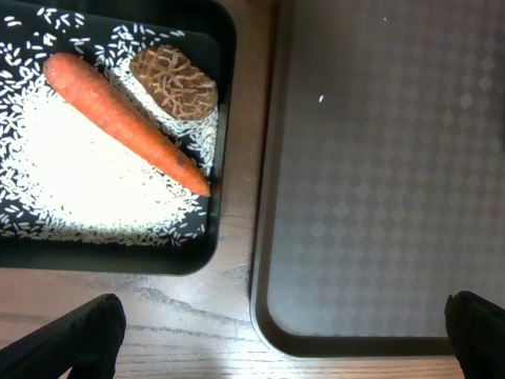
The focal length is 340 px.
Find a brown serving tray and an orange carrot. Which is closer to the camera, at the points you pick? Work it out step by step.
Brown serving tray: pixel (421, 83), depth ≈ 29.5 cm
Orange carrot: pixel (81, 85), depth ≈ 22.1 cm
Compare the depths: 22.1 < 29.5
Closer: orange carrot
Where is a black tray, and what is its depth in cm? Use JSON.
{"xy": [201, 17], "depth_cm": 24.7}
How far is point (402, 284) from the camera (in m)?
0.304
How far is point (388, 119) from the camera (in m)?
0.292
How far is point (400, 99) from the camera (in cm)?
29.2
